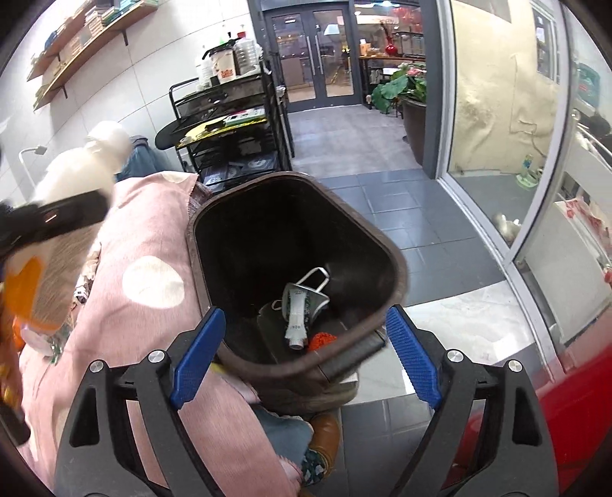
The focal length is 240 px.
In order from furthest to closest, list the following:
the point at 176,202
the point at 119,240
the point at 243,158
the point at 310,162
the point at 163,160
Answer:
the point at 310,162
the point at 163,160
the point at 243,158
the point at 176,202
the point at 119,240

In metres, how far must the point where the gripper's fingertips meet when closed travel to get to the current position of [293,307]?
0.37

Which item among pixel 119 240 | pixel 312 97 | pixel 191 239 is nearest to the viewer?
pixel 119 240

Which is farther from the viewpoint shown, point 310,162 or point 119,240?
point 310,162

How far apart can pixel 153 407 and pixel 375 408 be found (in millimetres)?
779

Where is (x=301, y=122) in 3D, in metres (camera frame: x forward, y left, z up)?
(3.226, 0.068, 1.913)

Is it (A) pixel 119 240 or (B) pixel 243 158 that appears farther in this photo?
(B) pixel 243 158

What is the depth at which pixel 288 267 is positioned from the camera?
20.07 inches

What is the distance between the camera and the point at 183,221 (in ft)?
1.04

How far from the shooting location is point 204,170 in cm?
84.3

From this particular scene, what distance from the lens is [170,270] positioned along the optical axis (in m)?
0.22

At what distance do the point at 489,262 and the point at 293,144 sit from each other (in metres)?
2.36

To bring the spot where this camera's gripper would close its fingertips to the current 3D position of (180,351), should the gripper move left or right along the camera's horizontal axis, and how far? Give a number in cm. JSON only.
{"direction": "left", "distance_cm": 4.8}

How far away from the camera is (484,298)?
0.78m

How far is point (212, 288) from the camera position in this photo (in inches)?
10.37

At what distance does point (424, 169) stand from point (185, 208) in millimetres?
1633

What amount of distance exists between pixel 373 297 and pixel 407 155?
2.12 meters

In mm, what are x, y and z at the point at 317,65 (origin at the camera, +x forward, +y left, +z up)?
(3159, -193, 3147)

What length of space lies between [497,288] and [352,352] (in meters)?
1.02

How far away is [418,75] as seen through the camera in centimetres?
152.1

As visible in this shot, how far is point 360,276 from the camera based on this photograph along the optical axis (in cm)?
32.3

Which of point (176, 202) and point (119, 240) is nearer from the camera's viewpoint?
point (119, 240)

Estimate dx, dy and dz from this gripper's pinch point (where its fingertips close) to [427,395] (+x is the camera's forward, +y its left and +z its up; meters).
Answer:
(-0.068, -0.040, -0.014)

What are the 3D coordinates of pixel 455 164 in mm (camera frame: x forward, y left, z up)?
(1261, -988, 551)

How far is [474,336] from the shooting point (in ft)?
2.25

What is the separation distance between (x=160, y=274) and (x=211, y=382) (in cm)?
12.2

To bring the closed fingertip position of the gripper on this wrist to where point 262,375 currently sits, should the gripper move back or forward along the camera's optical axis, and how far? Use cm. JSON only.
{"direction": "forward", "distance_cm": 3.5}
